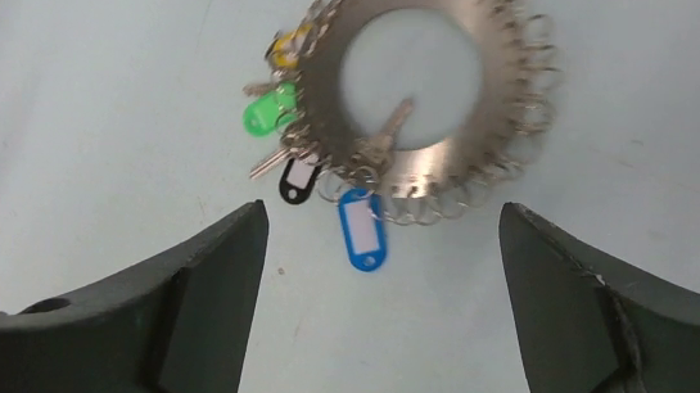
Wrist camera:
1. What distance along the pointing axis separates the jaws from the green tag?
14.8 cm.
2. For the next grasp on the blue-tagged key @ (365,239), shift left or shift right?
Left.
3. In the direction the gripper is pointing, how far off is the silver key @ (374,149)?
11.4 cm.
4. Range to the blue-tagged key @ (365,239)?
30.0 cm.
